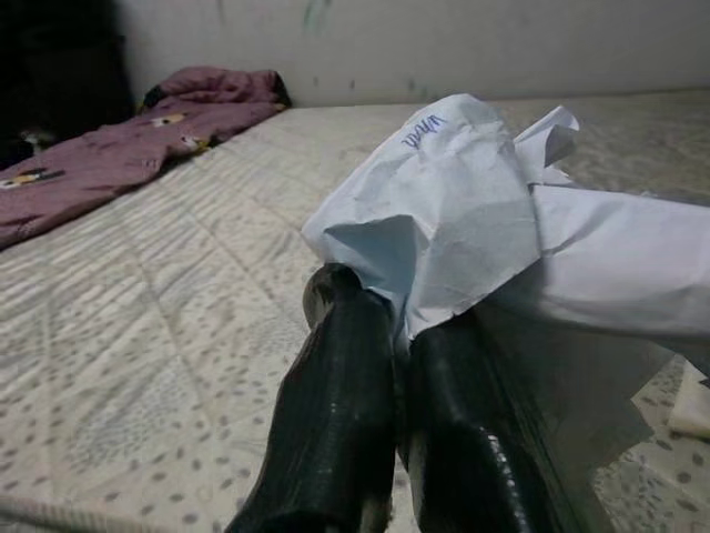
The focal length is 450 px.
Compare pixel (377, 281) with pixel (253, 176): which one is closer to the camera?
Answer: Pixel (377, 281).
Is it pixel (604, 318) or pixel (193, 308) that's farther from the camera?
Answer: Pixel (193, 308).
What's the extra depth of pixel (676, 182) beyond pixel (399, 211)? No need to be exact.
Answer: About 55 cm.
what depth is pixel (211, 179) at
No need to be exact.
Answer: About 83 cm.
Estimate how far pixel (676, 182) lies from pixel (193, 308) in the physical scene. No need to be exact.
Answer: About 66 cm.
